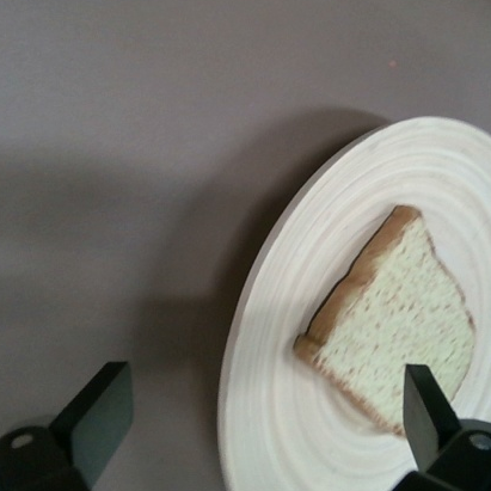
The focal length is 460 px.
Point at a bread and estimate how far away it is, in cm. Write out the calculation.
Position in the image: (394, 313)
Opposite edges: (349, 398), (447, 271)
Size in pixels = sqrt((447 - 349)^2 + (398 - 271)^2) = 160 px
True size: about 10.9 cm
Depth = focal length * true size / size in pixels = 460 * 10.9 / 160 = 31.3 cm
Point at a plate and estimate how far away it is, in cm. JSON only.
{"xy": [294, 441], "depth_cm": 27.0}
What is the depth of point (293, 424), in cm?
26.9
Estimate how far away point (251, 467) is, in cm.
23.9
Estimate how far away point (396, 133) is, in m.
0.26
